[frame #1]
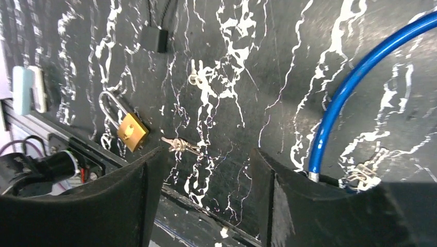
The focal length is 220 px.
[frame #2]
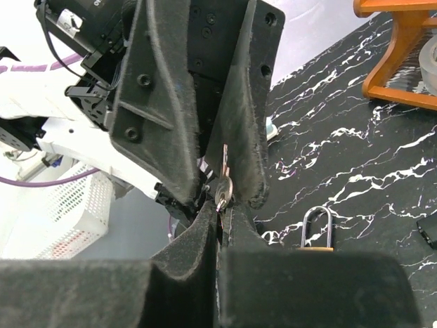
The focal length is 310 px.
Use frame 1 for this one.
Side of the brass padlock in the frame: left.
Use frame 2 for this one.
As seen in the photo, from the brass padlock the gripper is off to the left.
